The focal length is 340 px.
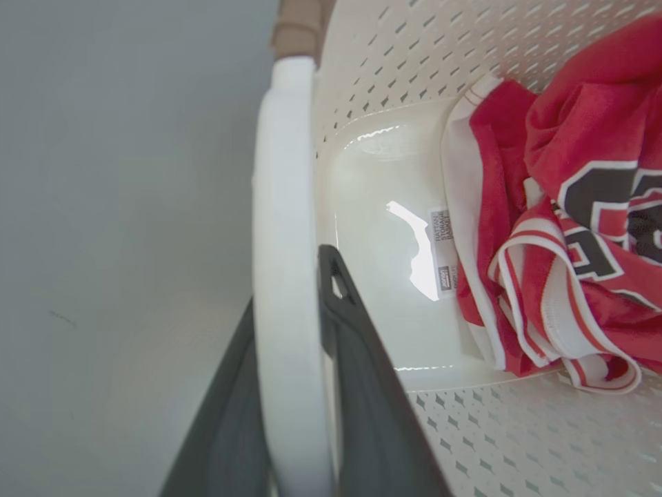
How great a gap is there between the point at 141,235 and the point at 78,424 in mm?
153

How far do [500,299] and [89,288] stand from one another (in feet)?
0.921

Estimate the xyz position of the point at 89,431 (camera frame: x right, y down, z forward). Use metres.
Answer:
(-0.183, 0.140, 0.237)

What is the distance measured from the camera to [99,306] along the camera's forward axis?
9.24 inches

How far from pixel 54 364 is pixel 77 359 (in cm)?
1.9

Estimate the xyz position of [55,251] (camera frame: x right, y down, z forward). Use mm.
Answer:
(-208, 3, 232)

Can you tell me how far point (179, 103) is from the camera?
23.7 centimetres

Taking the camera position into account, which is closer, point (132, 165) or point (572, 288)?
point (572, 288)

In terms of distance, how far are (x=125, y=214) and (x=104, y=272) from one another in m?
0.046

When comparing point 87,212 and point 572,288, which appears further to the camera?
point 87,212

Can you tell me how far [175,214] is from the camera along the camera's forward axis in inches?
9.45

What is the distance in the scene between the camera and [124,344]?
0.238 m

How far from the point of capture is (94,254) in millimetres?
234

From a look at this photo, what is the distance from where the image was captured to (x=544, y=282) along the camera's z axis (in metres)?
0.173

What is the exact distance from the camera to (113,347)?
0.237 metres

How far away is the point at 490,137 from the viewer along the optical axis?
211 mm

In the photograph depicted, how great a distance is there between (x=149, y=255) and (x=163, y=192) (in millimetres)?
48

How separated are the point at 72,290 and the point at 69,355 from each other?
5.0 centimetres

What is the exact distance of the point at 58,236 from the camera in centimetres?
23.2

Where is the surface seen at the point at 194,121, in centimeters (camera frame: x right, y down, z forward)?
(-10.1, -9.5, 23.9)
